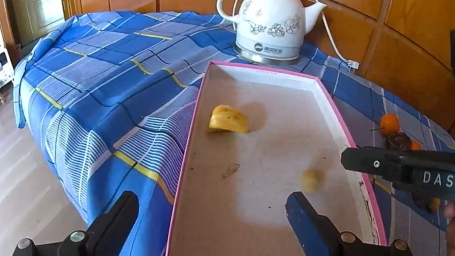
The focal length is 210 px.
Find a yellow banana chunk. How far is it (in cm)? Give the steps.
Location: (225, 117)
Endpoints: (210, 116), (248, 120)
Apparent size = √((248 − 210)² + (120 − 116)²) = 38 px
True size ≈ 4.4 cm
Distance = focal length × true size / apparent size = 210 × 4.4 / 38 = 24.3 cm
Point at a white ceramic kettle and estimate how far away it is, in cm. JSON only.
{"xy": [273, 22], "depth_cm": 34.0}
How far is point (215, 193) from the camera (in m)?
0.186
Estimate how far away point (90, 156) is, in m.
0.196
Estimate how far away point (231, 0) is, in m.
0.554
